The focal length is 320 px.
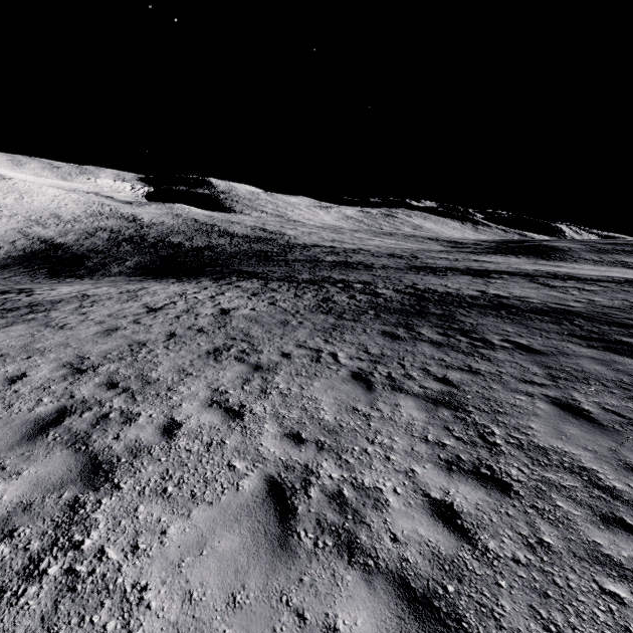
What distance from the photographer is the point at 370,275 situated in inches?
1217

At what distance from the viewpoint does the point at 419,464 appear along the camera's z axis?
15.1ft

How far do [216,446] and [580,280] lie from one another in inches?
1122

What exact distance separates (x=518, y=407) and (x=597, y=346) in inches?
233

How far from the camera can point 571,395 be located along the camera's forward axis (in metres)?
6.84

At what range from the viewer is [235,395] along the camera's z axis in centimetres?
647

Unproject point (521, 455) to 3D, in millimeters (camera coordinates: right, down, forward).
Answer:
(3128, 2119, 4901)

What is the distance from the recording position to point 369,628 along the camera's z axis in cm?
260

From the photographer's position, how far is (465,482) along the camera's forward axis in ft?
14.1

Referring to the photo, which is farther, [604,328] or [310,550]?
[604,328]

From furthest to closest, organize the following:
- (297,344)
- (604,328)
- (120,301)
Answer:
(120,301)
(604,328)
(297,344)

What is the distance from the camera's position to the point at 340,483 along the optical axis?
4182 mm

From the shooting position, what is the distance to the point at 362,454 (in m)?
4.79

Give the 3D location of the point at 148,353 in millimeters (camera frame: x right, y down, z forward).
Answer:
(-4514, 984, 8628)

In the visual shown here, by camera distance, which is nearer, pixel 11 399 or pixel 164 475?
pixel 164 475

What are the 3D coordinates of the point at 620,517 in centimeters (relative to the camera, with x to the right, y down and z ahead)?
(359, 238, 380)

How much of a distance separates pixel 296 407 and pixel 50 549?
148 inches

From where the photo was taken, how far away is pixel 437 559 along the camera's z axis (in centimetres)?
322

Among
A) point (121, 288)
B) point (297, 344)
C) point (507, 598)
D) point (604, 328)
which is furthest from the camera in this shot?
point (121, 288)

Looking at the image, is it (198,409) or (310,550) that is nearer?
(310,550)

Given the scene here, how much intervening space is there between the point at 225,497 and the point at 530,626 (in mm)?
3110

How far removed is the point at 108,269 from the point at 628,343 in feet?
195

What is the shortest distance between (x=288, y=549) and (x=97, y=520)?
2060mm
